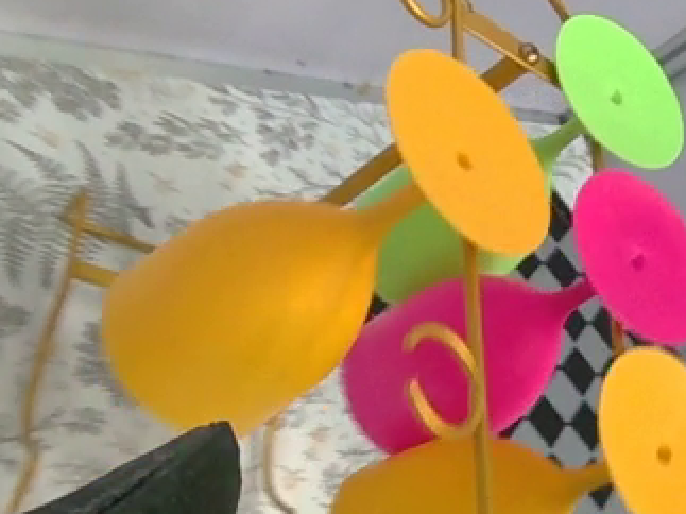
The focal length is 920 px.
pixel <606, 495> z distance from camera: 0.736 m
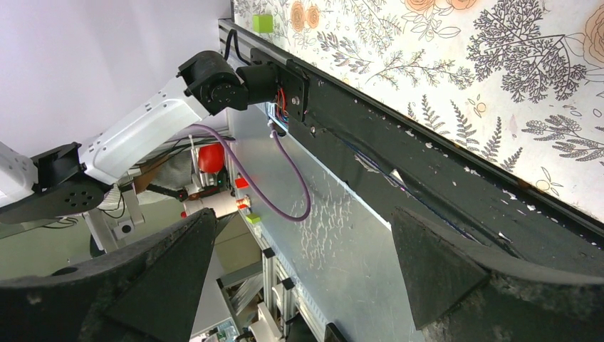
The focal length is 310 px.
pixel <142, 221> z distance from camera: 0.885 m
